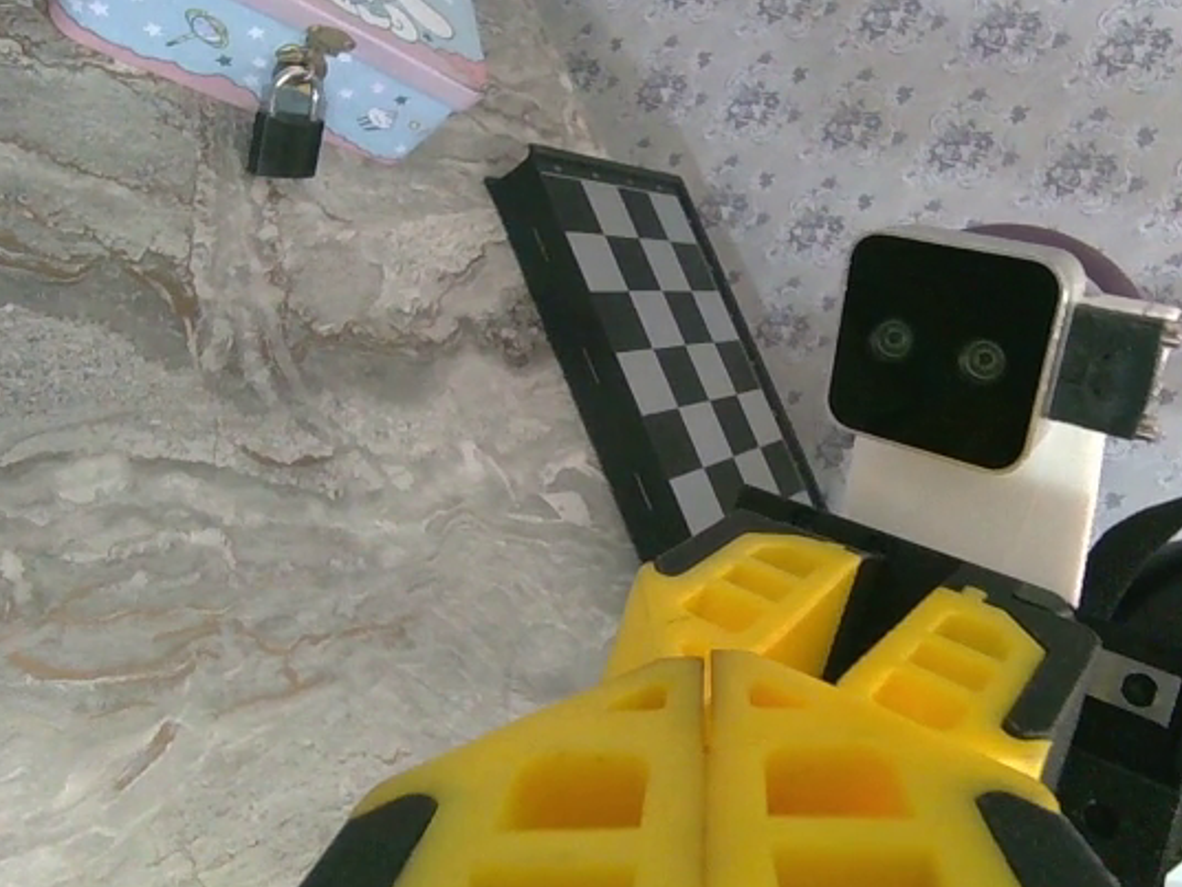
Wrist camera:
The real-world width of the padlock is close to 1in.
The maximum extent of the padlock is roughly 2in.
